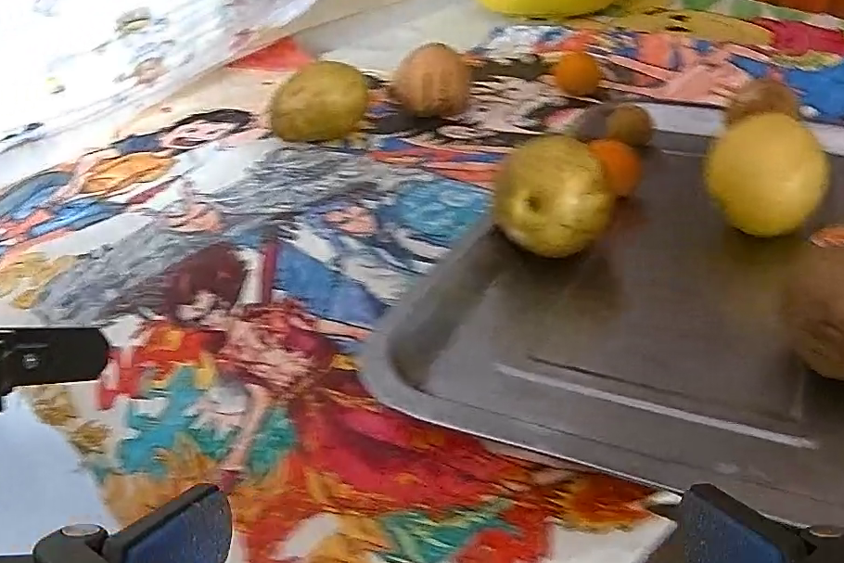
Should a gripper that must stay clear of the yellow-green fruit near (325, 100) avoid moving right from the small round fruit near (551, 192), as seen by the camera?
no
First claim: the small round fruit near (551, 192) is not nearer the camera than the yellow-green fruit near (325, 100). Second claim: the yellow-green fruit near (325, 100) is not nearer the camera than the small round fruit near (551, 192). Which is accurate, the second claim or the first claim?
the second claim
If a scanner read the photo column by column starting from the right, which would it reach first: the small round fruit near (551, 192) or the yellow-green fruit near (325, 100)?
the small round fruit
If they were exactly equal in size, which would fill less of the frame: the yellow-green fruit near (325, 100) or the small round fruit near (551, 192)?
the yellow-green fruit
